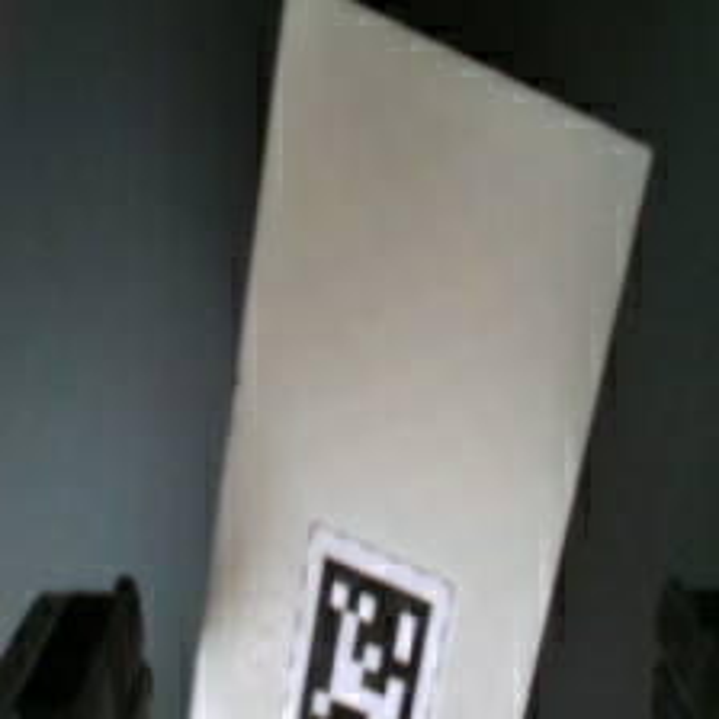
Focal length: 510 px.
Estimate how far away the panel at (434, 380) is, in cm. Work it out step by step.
Actual size: about 6.0 cm
Edge pixels: (243, 356), (596, 402)
Apparent size = sqrt((596 - 243)^2 + (402 - 356)^2) = 356 px
Depth = focal length * actual size / apparent size = 510 * 6.0 / 356 = 8.6 cm
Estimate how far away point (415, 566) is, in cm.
9.0
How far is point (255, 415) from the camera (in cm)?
8.7
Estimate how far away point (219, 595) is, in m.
0.09
